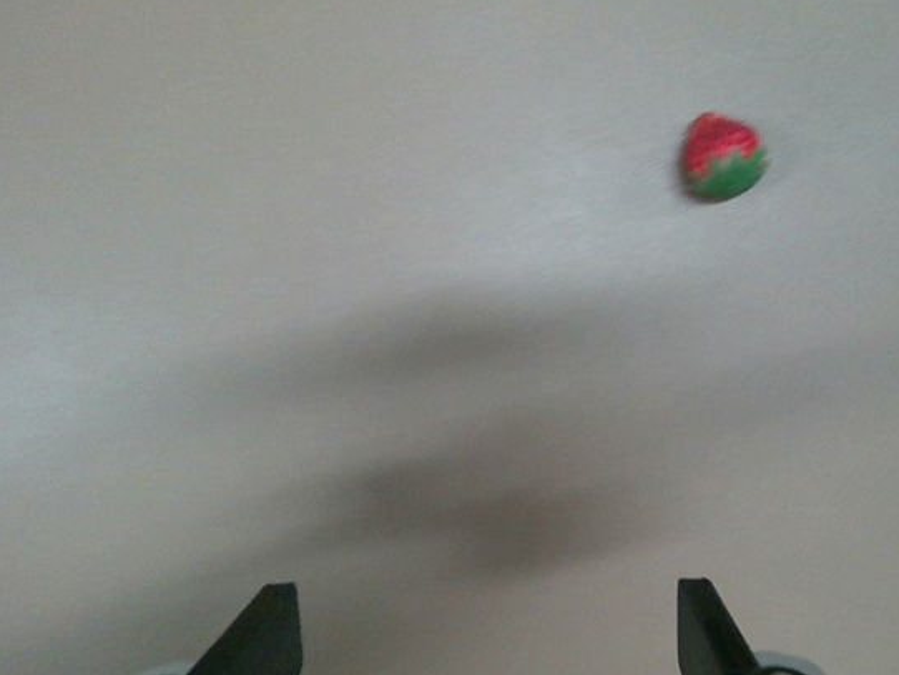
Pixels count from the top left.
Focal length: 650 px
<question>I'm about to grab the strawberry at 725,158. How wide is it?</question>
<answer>3.3 centimetres</answer>
